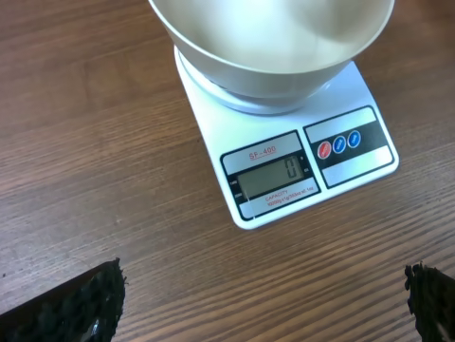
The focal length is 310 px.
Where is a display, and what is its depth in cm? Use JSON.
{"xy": [280, 172], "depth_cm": 24.8}
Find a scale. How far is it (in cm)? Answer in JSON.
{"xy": [293, 157], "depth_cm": 25.2}
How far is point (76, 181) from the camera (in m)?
0.24
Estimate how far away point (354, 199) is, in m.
0.27
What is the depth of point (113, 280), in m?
0.09
